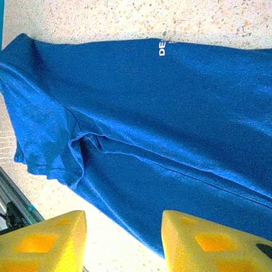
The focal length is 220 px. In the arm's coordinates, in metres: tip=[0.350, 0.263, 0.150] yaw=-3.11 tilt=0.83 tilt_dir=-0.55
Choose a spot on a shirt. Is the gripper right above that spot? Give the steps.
Shirt: at (176, 124)
Going straight down, the gripper lands at: (225, 173)
Error right in the image ≈ -0.046 m
Error up in the image ≈ 0.042 m
Image right, in the arm's axes = (cos(yaw), sin(yaw)) = (cos(-3.11), sin(-3.11)) = (-1.000, -0.032)
Image up, in the arm's axes = (-sin(yaw), cos(yaw)) = (0.032, -1.000)
Move = error right * image right + error up * image up = -0.046 * (-1.000, -0.032) + 0.042 * (0.032, -1.000) = (0.047, -0.041) m
Target = tip + move = (0.350, 0.263) + (0.047, -0.041) = (0.397, 0.222) m
Distance to move = sqrt(0.047^2 + (-0.041)^2) = 0.062 m
Lined up (within 0.02 m)? 0.062 >= 0.02, so no
